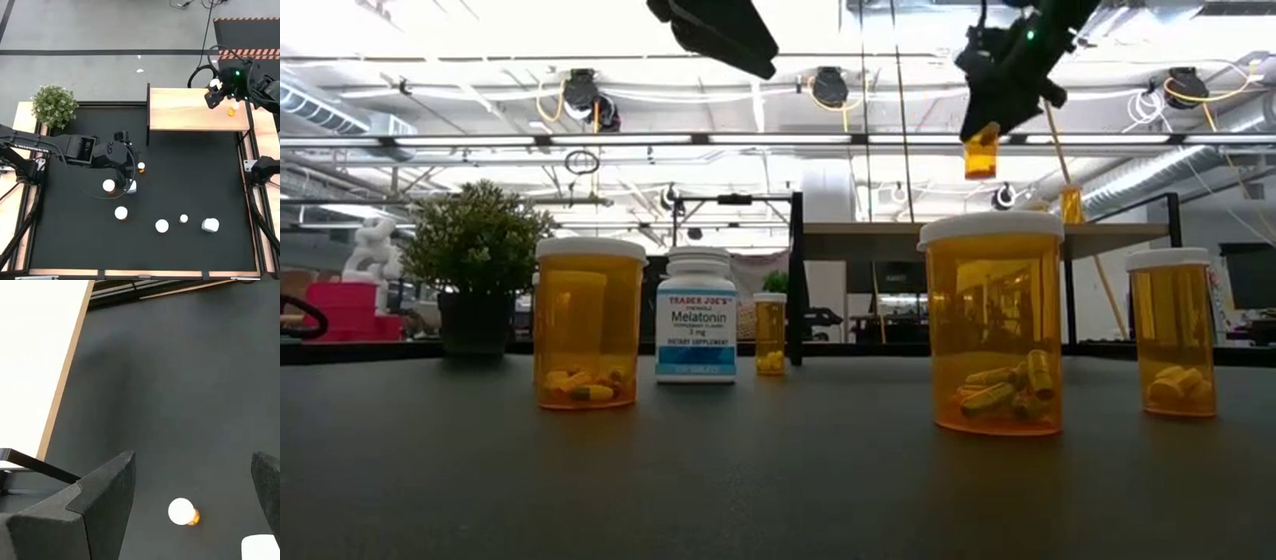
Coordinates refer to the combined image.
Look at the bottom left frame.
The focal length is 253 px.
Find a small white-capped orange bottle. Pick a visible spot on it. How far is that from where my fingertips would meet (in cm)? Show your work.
Where the fingertips would meet: pixel (193, 466), depth ≈ 11.0 cm
Small white-capped orange bottle: pixel (183, 512), depth ≈ 26.4 cm
Forward = object depth - fingertip depth = 26.4 - 11.0 = 15.4 cm
Right of the fingertips ≈ 0.4 cm
Down from the fingertips ≈ 7.5 cm
Total distance = √(forward² + right² + down²) = √(15.4² + 0.4² + 7.5²) = 17.1 cm
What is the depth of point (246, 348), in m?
0.405
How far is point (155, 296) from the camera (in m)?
0.518
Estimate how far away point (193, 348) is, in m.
0.434
